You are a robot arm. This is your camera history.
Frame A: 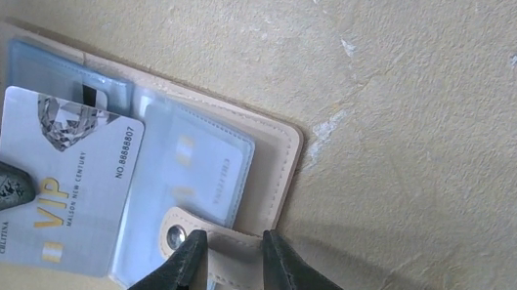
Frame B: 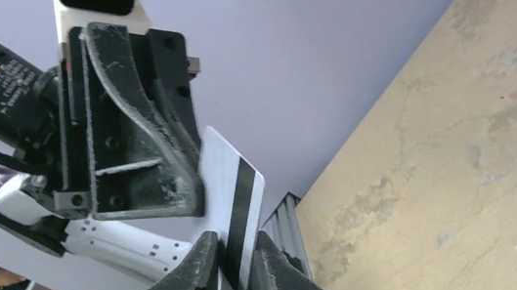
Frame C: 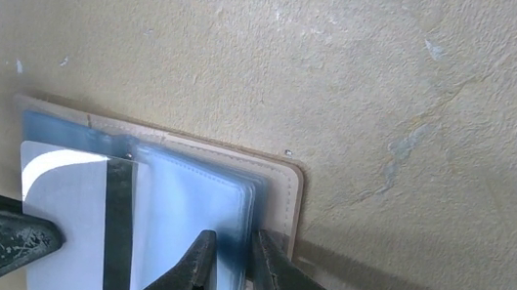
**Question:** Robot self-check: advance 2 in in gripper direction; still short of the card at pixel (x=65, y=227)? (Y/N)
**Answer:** N

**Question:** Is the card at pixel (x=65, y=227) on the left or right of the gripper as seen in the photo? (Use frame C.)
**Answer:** Left

